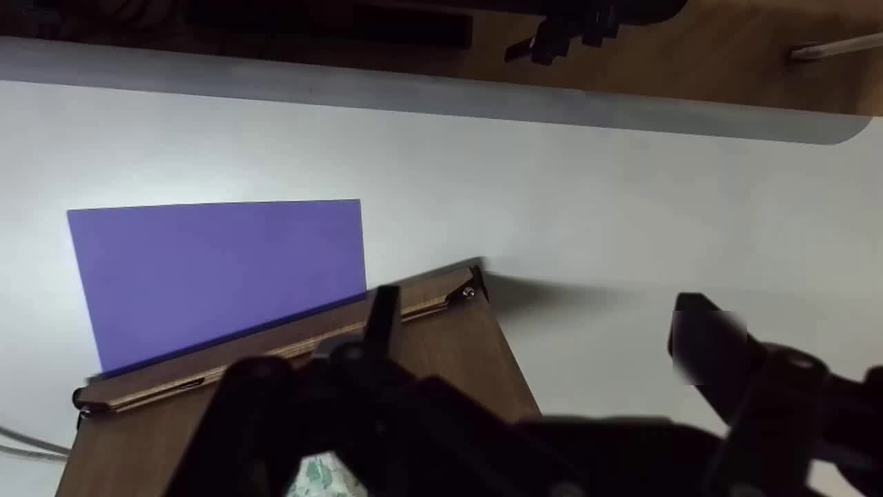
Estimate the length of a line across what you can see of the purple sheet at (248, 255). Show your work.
True size ≈ 26.2 cm
Edge pixels: (85, 292), (361, 230)
Size in the image = √((361 − 85)² + (292 − 230)²) = 283 px
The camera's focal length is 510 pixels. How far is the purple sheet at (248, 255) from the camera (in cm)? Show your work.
Distance = focal length × true size / size in the image = 510 × 26.2 / 283 = 47.2 cm
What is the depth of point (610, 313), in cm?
58.2
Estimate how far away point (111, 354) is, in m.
0.493
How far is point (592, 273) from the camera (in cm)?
56.2
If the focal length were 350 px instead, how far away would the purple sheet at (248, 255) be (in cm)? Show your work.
Distance = focal length × true size / size in the image = 350 × 26.2 / 283 = 32.4 cm
